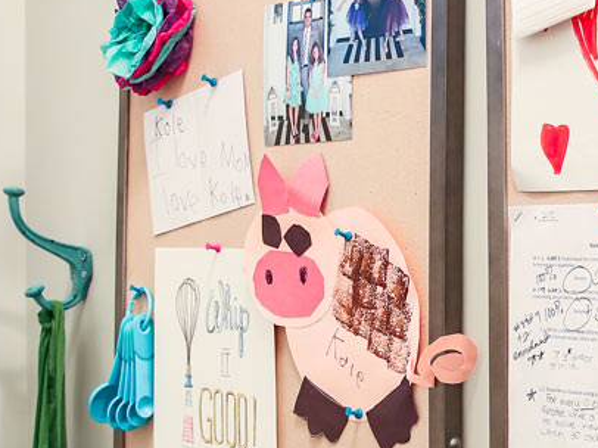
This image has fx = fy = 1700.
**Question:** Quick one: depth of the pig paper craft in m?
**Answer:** 1.40

